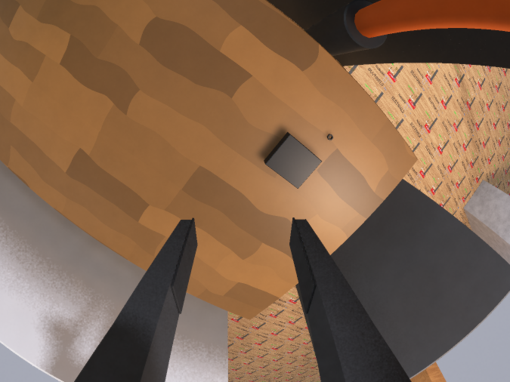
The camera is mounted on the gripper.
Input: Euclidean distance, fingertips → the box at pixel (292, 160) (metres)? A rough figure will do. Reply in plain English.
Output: 0.31 metres, roughly.
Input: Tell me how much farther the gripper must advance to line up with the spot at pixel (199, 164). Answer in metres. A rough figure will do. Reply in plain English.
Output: That'd be 0.30 metres.
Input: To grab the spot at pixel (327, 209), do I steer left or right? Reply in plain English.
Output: My answer: right.
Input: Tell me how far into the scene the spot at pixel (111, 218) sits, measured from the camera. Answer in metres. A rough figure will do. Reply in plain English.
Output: That's 0.45 metres.
